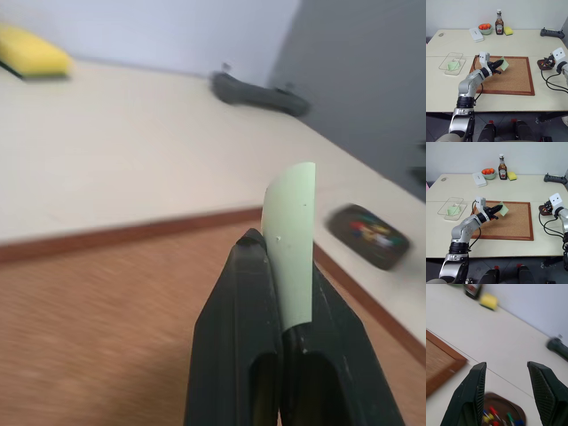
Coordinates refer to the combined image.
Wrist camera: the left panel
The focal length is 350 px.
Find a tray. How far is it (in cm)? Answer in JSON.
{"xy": [367, 235], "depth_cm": 40.6}
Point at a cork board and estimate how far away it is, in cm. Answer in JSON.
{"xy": [85, 310], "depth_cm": 19.8}
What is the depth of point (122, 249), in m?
0.248
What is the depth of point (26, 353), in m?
0.167
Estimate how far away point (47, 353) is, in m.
0.171
